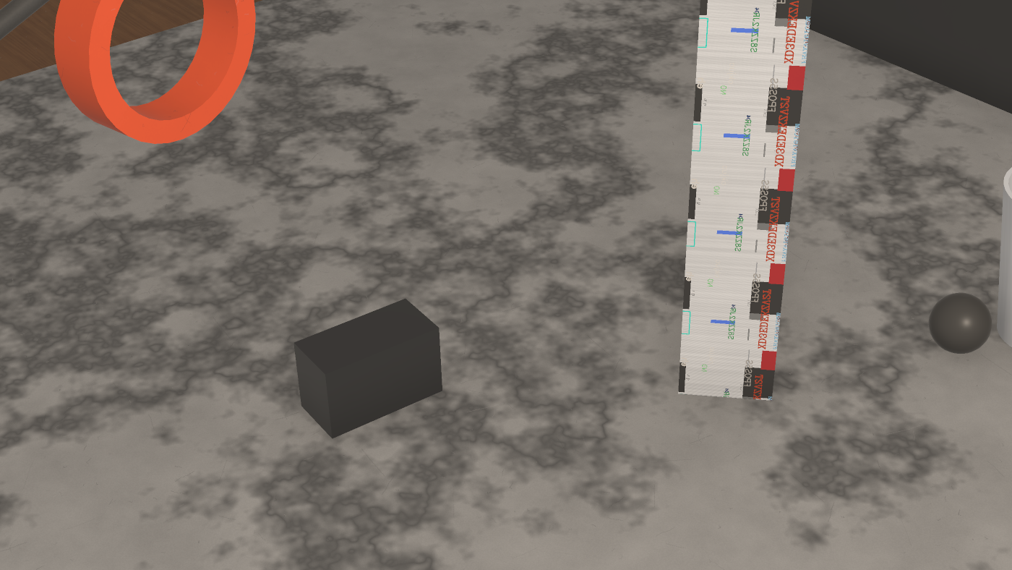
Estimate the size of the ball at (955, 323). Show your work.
Physical span ≈ 3.9 cm
Edges: (928, 323), (992, 323)
Span in pixels = 992 - 928 = 64 px
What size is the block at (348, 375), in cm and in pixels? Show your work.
Physical span ≈ 9.3 cm
Edges: (299, 395), (439, 340)
Span in pixels = √((439 - 299)² + (395 - 340)²) = 150 px
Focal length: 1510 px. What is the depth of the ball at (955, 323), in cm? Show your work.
Depth = focal length × physical span / span in pixels = 1510 × 3.9 / 64 = 92.0 cm
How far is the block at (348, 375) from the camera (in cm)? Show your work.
Depth = focal length × physical span / span in pixels = 1510 × 9.3 / 150 = 93.6 cm
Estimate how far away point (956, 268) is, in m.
1.071
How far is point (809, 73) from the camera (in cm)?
133.1
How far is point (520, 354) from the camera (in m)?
0.996
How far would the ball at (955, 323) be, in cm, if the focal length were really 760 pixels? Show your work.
Depth = focal length × physical span / span in pixels = 760 × 3.9 / 64 = 46.3 cm
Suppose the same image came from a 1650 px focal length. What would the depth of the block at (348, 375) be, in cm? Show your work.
Depth = focal length × physical span / span in pixels = 1650 × 9.3 / 150 = 102.3 cm
